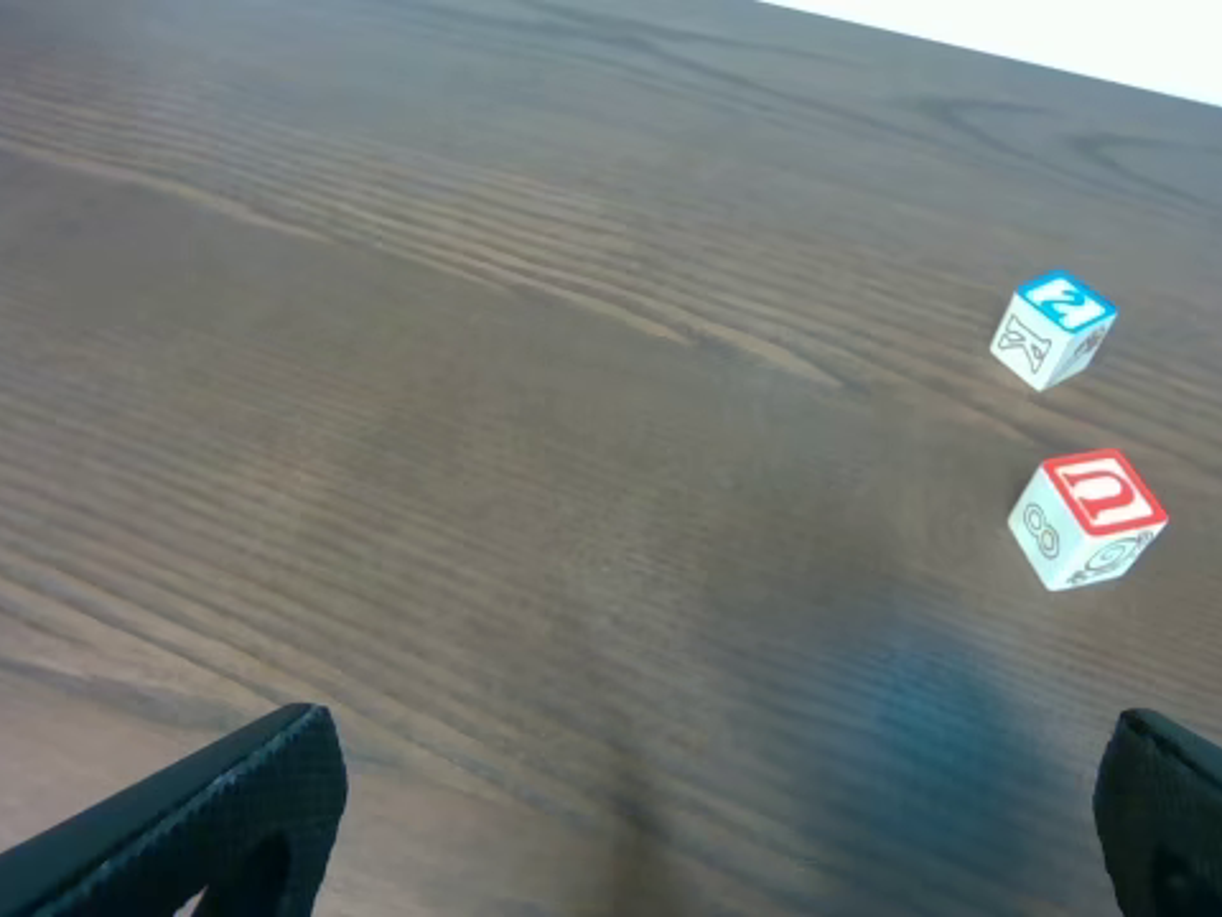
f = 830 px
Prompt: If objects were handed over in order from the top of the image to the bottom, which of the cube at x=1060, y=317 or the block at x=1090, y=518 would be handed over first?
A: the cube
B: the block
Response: A: the cube

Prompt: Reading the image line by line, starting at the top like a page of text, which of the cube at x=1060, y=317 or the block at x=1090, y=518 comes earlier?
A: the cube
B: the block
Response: A: the cube

